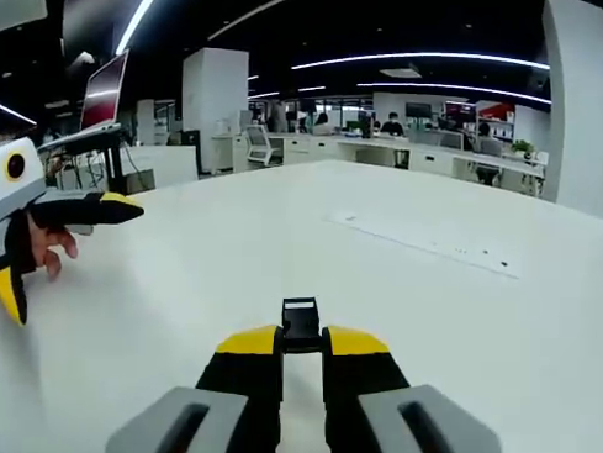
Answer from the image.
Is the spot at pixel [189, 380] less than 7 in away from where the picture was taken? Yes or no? Yes.
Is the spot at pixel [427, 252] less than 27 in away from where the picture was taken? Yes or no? Yes.
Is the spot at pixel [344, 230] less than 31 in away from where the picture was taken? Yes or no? Yes.
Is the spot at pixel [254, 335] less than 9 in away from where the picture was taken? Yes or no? Yes.
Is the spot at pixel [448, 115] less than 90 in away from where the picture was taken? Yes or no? No.
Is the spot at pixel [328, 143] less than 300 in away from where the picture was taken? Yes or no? Yes.
